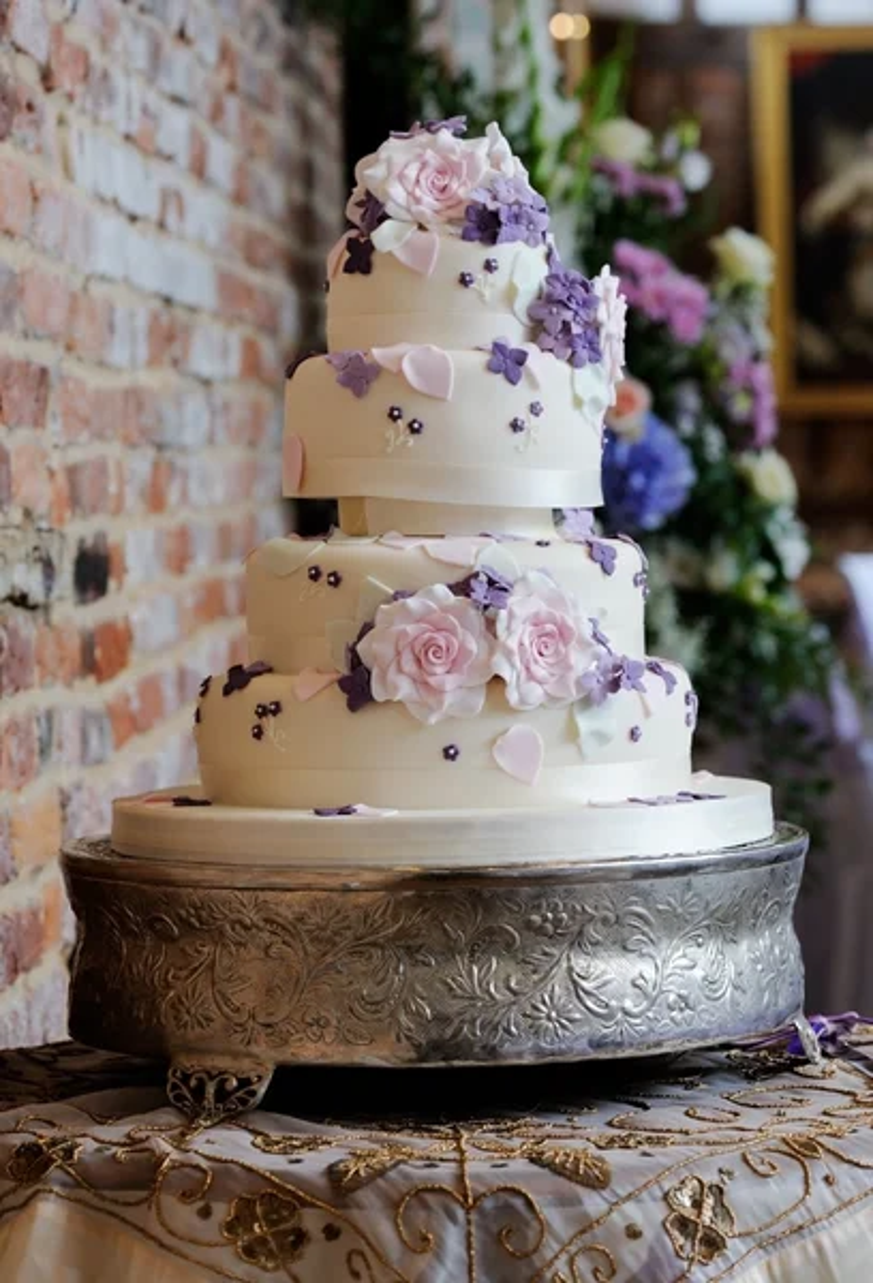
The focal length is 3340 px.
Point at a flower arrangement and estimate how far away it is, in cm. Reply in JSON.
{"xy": [707, 458], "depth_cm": 395.2}
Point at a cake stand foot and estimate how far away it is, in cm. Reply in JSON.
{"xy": [217, 1089], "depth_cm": 193.0}
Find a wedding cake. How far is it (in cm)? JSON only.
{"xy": [448, 569], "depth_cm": 201.5}
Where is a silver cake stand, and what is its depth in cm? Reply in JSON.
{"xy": [424, 961], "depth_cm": 191.5}
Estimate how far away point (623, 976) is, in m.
1.948
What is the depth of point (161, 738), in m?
2.935
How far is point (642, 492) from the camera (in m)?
3.686
